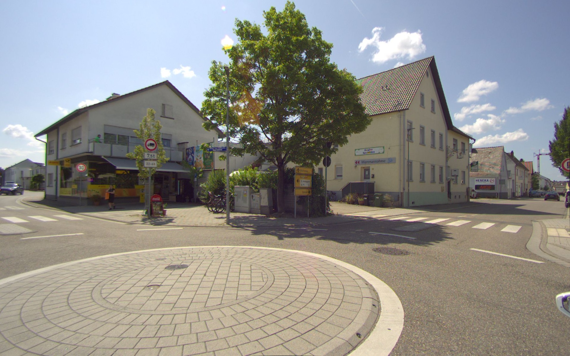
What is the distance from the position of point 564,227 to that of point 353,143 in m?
17.6

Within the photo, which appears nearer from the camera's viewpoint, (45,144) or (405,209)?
(405,209)

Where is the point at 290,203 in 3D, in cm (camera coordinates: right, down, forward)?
(18, 127, 1645)

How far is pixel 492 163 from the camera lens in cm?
5306

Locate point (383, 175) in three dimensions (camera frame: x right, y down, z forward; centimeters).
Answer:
(841, -36, 2552)

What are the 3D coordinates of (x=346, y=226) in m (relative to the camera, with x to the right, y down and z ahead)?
(2.22, 1.68, 10.95)

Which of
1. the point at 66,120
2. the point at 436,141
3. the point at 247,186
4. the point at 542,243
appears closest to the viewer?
the point at 542,243

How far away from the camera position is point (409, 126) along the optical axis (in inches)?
969

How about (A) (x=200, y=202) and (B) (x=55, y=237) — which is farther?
(A) (x=200, y=202)

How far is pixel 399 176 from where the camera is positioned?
80.4 feet

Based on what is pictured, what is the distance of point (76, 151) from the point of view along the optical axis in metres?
23.2

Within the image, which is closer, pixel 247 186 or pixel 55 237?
pixel 55 237

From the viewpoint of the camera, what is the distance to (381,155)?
1014 inches

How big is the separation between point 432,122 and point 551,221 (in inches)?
710

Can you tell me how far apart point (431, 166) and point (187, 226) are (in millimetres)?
26592

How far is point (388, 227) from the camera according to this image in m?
10.6

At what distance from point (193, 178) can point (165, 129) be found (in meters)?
6.31

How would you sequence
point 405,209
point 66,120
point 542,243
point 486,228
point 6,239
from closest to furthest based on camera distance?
point 6,239, point 542,243, point 486,228, point 405,209, point 66,120

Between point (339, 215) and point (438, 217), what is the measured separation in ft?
15.8

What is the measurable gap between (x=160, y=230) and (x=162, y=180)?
1989cm

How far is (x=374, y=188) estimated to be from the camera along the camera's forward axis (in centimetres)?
2616

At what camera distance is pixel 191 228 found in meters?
10.4

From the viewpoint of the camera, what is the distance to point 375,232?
9396 mm
